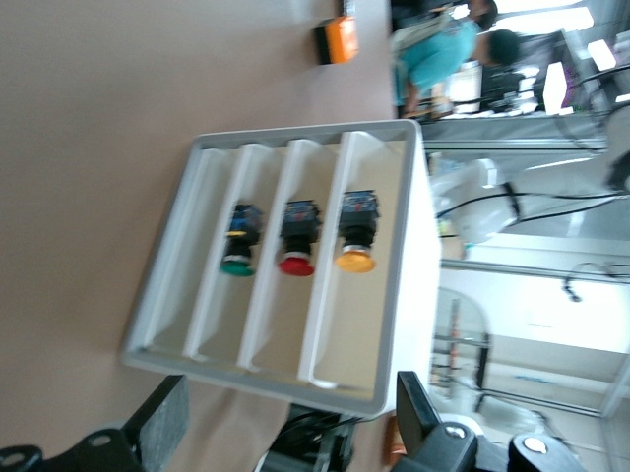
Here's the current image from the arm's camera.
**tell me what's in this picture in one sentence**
a white divided tray with a gray rim sits on a brown surface holding green, red and yellow push buttons, with black gripper fingers at the bottom edge and a person in a teal shirt in the background.

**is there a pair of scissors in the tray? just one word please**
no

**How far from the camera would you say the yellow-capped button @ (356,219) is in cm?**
37.6 centimeters.

